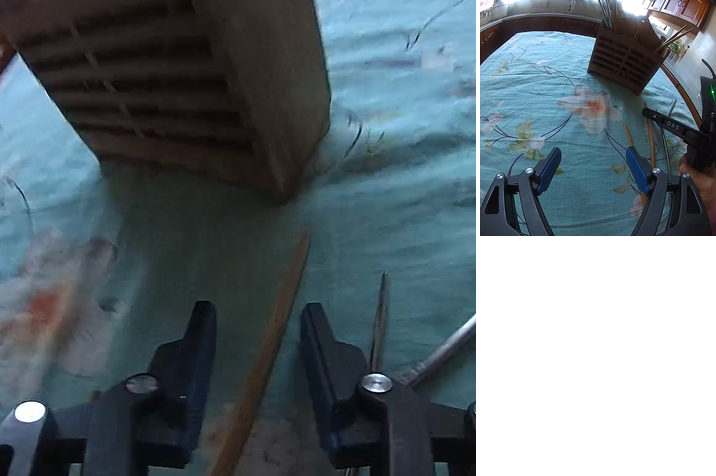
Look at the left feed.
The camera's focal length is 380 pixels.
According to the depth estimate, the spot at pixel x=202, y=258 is 0.161 metres from the camera.
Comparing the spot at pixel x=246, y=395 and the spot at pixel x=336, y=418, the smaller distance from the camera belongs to the spot at pixel x=336, y=418.
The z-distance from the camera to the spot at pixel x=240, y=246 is 0.158 metres.
